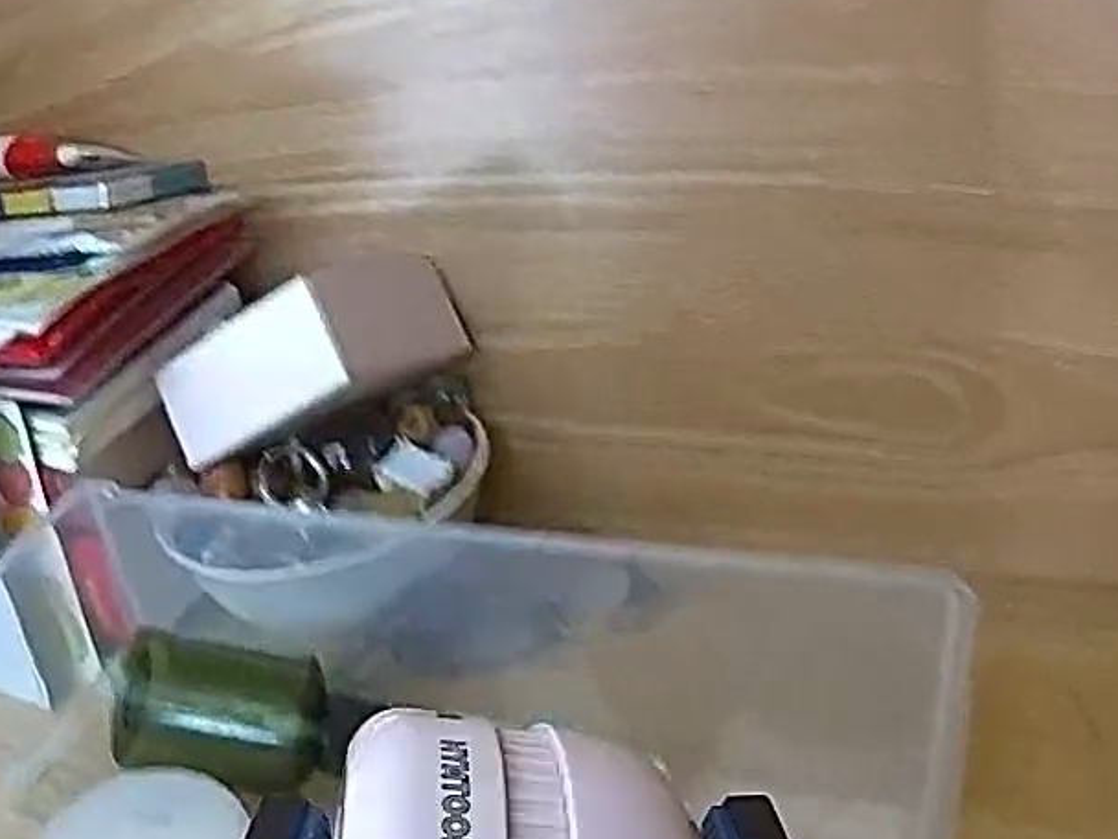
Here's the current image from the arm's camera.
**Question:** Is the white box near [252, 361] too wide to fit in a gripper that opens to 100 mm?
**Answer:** No.

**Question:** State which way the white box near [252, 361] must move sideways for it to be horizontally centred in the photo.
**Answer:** Right.

